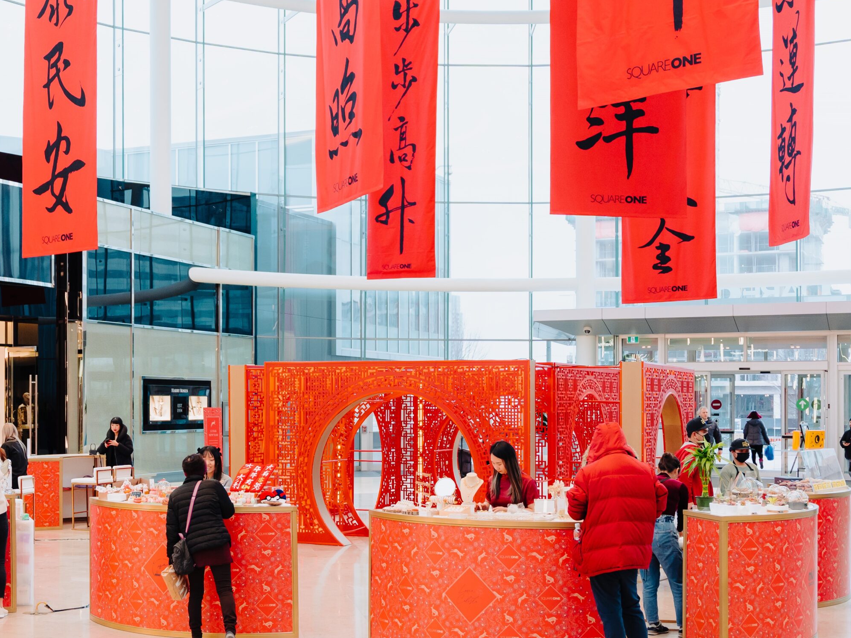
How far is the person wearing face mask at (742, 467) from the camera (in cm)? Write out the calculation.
Opposite edges: (742, 438), (724, 496)
True size ≈ 41.9 cm
Size in the image = √((742 − 724)² + (496 − 438)²) = 61 px
Focal length ≈ 1210 px
Depth = focal length × true size ÷ size in the image = 1210 × 41.9 ÷ 61 = 831.1 cm
